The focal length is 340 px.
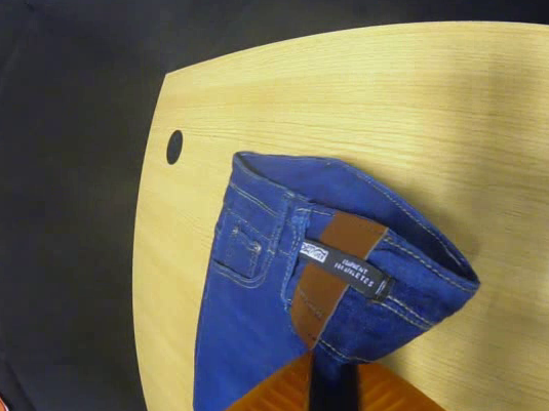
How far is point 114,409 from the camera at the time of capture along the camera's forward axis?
23.73 inches

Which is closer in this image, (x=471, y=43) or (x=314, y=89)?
(x=471, y=43)

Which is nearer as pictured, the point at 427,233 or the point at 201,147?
the point at 427,233

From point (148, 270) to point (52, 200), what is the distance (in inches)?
8.72

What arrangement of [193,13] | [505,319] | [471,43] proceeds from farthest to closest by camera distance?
[193,13], [471,43], [505,319]

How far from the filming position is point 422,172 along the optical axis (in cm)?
19.5

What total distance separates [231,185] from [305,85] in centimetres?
13.3

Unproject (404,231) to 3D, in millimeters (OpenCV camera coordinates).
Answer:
(74, 17, 176)

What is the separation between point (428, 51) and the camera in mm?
194

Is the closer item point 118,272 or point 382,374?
point 382,374

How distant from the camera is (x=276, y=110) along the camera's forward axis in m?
0.31

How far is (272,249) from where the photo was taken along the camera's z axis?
0.28 metres

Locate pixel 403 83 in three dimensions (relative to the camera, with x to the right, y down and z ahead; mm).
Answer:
(90, -102, 209)

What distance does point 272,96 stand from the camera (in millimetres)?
319

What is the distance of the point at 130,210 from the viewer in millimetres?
597

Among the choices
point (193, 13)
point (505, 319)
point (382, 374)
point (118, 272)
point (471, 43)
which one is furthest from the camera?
point (118, 272)

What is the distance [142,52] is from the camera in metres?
0.51

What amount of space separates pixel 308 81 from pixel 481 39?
16.0cm

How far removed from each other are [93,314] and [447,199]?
0.66 metres

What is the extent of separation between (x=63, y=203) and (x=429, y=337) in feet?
1.85

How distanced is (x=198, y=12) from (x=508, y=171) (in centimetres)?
58.9

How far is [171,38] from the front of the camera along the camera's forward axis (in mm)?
526

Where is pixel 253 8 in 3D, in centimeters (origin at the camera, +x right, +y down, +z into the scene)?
(-5.6, -41.7, 51.2)
